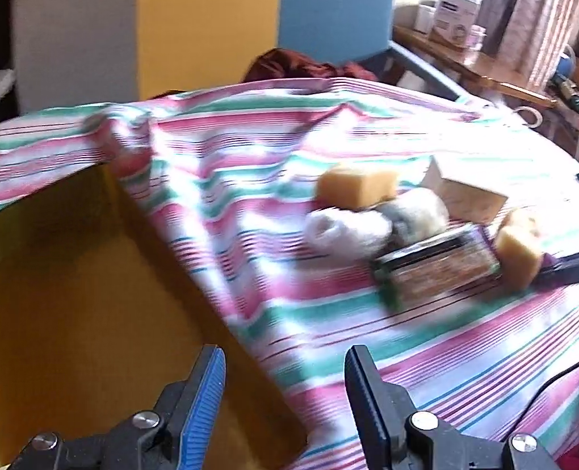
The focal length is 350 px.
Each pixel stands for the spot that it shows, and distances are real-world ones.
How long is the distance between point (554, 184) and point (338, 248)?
52.3 centimetres

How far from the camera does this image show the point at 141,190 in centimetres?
31.5

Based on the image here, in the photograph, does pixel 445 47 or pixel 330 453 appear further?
pixel 445 47

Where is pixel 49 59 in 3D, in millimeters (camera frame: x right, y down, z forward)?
(-633, -482, 680)

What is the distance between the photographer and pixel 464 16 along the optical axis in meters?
0.96

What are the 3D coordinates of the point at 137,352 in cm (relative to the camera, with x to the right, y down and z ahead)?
(-10.4, 7.9, 21.2)

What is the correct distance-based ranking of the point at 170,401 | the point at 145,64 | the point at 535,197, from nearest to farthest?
the point at 170,401 → the point at 535,197 → the point at 145,64

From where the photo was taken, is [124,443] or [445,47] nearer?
[124,443]

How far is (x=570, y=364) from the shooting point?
0.24 m

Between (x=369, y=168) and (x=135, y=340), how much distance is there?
24.4 centimetres

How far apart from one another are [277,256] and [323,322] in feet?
0.22

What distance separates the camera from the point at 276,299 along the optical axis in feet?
0.79

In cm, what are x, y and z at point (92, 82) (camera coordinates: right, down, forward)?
(-52.0, -41.9, 76.2)

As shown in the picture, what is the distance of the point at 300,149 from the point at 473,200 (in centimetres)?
20.4

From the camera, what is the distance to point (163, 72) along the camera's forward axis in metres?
0.81

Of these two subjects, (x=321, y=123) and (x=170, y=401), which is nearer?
(x=170, y=401)

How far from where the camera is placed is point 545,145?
63.7 cm

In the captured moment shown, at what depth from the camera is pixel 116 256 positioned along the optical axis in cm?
26.4

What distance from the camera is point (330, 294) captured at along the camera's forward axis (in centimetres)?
26.5

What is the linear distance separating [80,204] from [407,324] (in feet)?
0.97

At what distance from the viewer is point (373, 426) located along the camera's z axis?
0.07m

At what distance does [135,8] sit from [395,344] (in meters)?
0.93

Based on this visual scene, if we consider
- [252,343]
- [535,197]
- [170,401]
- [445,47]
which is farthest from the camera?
[445,47]
